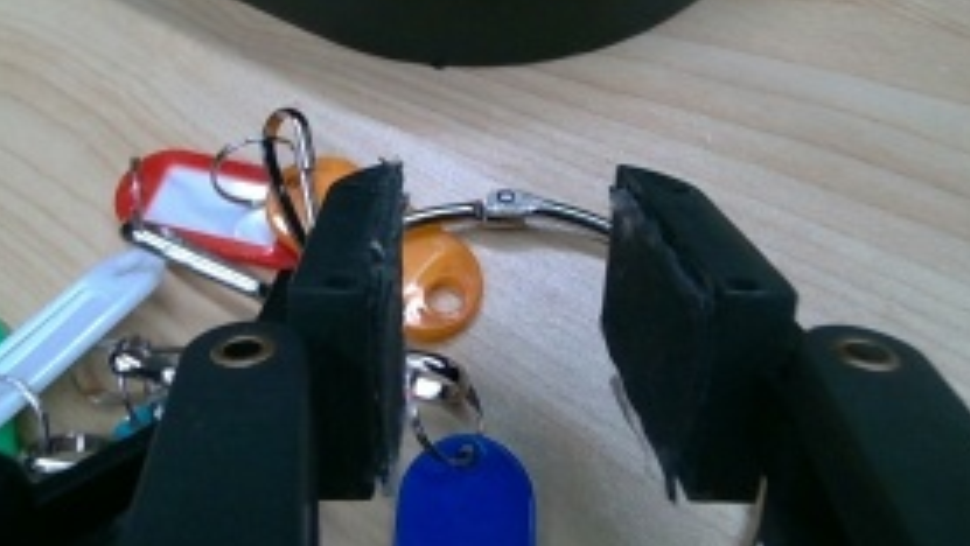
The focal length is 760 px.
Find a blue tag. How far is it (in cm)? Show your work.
Position in the image: (463, 533)
Edges: (397, 528), (534, 528)
Size in the image = 534 − 397 = 137 px
Actual size ≈ 2.1 cm
Distance from the camera = focal length × actual size / size in the image = 760 × 2.1 / 137 = 11.6 cm
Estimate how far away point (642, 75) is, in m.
0.168
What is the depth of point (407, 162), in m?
0.159
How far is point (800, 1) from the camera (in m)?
0.177
